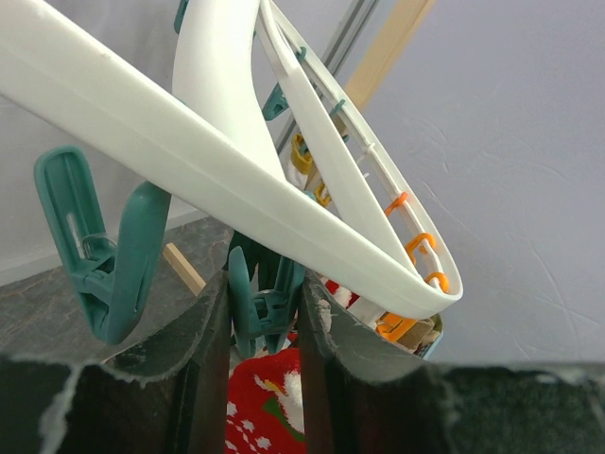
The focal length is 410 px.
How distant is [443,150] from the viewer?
0.671 m

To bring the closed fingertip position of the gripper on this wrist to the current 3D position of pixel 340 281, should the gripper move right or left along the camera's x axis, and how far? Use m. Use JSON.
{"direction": "right", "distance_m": 0.025}

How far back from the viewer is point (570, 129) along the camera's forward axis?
1.879 feet

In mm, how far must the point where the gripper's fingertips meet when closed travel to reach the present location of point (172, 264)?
519

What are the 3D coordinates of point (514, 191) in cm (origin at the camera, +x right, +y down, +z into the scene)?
(31.4, -5.3, 63.0)

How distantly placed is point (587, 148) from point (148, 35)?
1.877 ft

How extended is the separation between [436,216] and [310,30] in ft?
1.195

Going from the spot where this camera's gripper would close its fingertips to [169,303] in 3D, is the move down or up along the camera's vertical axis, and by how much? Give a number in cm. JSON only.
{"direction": "down", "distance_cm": 9.2}

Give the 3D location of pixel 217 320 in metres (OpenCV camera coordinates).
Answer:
(-0.021, 0.023, 0.101)

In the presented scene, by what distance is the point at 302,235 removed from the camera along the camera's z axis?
0.108 m

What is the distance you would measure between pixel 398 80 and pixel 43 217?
1.865ft

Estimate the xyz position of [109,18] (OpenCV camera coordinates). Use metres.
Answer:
(-0.192, -0.207, 0.390)

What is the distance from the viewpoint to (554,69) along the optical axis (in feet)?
1.853

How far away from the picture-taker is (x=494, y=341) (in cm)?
70.5

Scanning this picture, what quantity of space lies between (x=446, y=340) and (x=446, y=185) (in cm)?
28.1

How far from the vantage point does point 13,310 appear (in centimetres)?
46.4

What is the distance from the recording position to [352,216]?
0.555ft

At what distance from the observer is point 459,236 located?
692mm

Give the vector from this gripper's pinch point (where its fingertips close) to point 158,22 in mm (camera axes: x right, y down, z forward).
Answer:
(-145, -244, 288)

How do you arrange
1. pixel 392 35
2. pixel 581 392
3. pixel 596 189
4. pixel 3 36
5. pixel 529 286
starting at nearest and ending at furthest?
pixel 581 392 → pixel 3 36 → pixel 392 35 → pixel 596 189 → pixel 529 286

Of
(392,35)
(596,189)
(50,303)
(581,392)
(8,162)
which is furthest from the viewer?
(596,189)

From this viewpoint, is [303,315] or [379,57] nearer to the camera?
[303,315]

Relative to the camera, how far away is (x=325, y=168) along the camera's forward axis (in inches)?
7.33

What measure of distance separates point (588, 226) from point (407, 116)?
0.302 metres

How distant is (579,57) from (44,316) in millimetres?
751

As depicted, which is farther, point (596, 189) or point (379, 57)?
point (596, 189)
